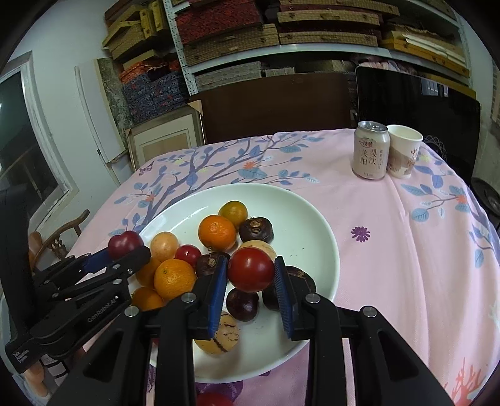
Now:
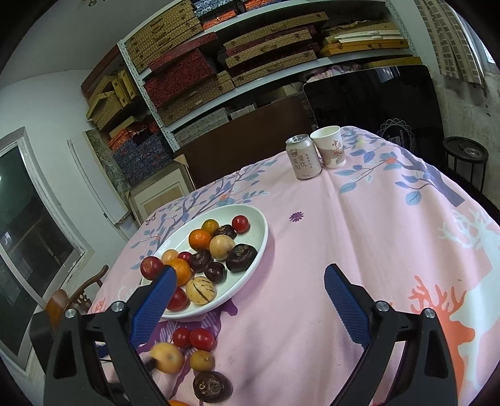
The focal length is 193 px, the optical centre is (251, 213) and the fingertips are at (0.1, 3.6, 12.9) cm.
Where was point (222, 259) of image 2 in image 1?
[259, 290]
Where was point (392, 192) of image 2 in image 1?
[466, 243]
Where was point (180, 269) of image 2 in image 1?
[183, 280]
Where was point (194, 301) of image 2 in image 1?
[206, 351]
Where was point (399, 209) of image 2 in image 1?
[470, 270]
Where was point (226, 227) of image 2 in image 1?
[262, 223]
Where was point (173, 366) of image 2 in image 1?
out of view
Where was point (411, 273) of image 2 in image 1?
[466, 353]
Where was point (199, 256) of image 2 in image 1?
[214, 264]
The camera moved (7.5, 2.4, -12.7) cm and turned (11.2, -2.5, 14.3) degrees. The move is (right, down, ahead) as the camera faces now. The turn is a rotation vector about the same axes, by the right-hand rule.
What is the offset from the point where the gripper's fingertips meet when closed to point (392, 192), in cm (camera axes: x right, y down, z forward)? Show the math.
In image 1: (466, 243)
Lens distortion: too large to triangulate
Depth by eye: about 23.7 cm
Right of the camera: about 21.6 cm
Down from the camera: about -3.3 cm
From the fingertips = (right, down, depth) - fingertips = (21.6, -3.3, 23.7) - (0.1, 3.6, 12.9) = (21.5, -6.9, 10.8) cm
If I closed now, would that point be between the fingertips? no
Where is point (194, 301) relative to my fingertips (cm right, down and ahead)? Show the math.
In image 1: (206, 351)
Lens distortion: too large to triangulate
Depth by eye: about 23.0 cm
Right of the camera: about -7.5 cm
Down from the camera: about 11.7 cm
From the fingertips = (right, down, depth) - fingertips = (-7.5, 11.7, 23.0) - (0.1, 3.6, 12.9) = (-7.6, 8.1, 10.1) cm
If I closed now, would that point be between the fingertips? no
